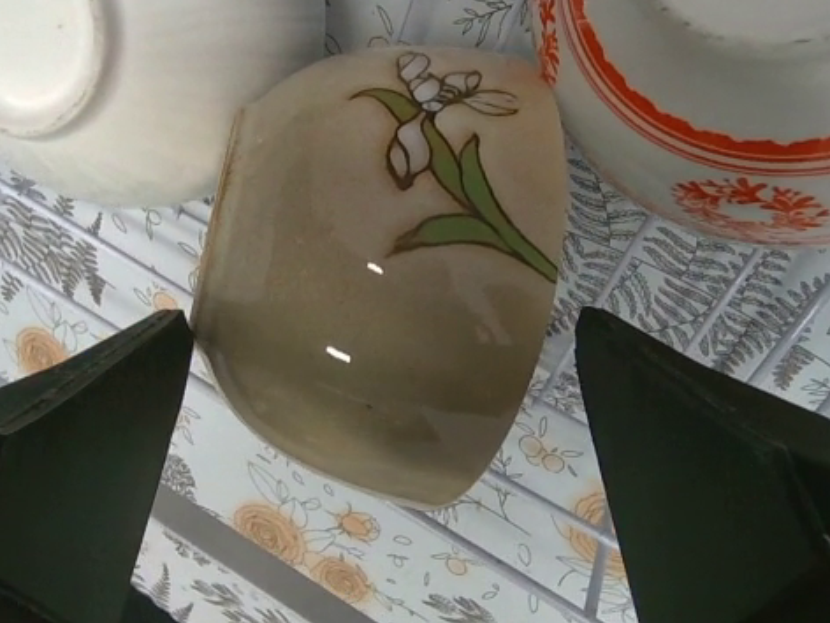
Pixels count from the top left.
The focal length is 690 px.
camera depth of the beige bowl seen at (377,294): 13 centimetres
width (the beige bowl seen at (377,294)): 7 centimetres
